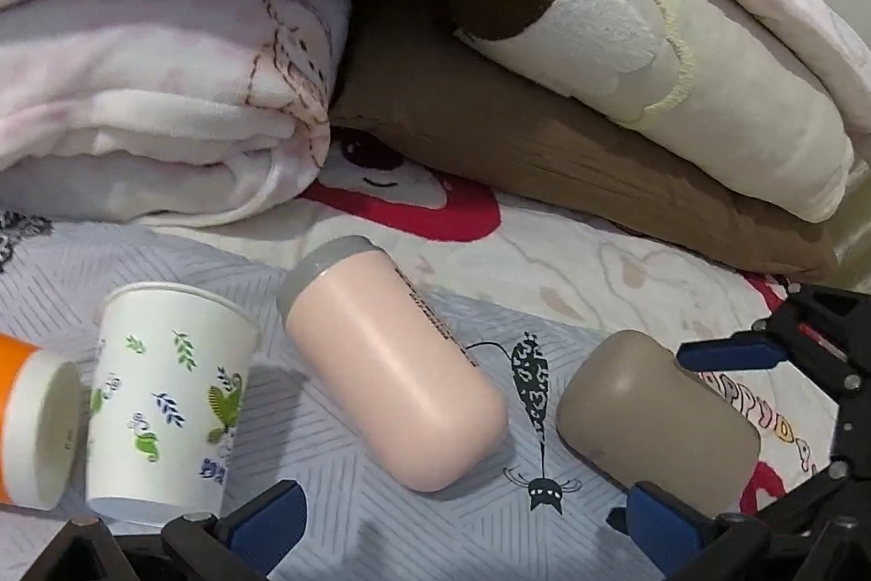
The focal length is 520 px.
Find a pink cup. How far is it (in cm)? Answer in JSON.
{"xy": [391, 374], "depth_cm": 21.3}
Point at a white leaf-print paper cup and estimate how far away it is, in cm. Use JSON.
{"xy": [169, 395], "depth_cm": 15.6}
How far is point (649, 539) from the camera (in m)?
0.126
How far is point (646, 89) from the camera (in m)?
0.350
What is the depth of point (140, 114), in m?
0.198
